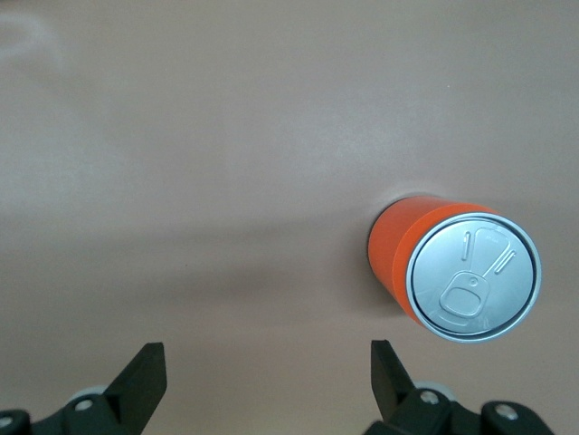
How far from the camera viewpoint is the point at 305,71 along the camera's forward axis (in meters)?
0.598

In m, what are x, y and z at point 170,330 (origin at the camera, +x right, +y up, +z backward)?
(-0.231, -0.212, -0.664)

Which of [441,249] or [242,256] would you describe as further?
[242,256]

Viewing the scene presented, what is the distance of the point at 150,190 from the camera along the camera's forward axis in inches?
24.88

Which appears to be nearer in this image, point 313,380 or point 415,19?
point 415,19

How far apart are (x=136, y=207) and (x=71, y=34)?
1.039 ft

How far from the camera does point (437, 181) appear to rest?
2.016 feet

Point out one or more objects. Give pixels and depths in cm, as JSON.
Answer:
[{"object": "orange can", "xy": [451, 265], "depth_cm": 42.9}]

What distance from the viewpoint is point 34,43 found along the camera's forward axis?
60.6 cm

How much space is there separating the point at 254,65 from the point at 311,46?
102 mm

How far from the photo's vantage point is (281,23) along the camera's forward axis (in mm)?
589

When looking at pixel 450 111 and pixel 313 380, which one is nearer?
pixel 450 111

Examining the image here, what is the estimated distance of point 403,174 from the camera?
2.017 ft

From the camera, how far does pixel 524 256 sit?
1.388ft

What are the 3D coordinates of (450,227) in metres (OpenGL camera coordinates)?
(0.193, -0.010, -0.424)

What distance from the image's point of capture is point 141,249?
646 mm

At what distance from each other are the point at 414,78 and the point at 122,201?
560 millimetres

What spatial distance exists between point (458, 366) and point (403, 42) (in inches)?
23.42
